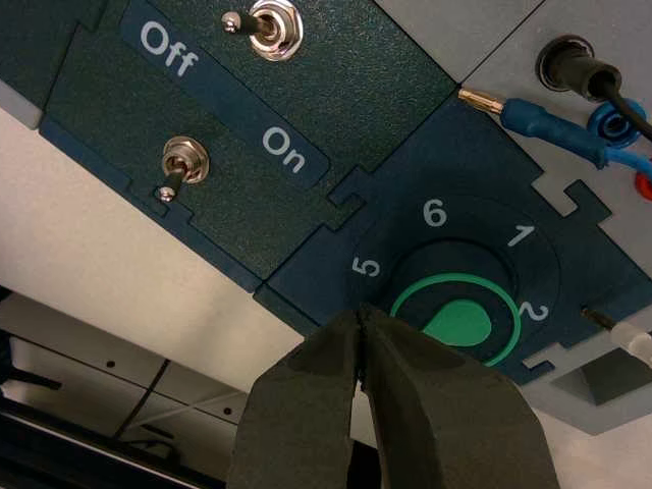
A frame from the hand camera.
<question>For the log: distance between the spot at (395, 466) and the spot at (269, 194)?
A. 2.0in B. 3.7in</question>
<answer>B.</answer>
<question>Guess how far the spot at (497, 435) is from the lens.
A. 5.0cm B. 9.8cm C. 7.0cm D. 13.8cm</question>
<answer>C.</answer>
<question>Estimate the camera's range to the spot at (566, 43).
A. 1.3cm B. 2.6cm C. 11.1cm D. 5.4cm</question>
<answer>C.</answer>
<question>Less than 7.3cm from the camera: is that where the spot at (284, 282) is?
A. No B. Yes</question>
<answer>A.</answer>
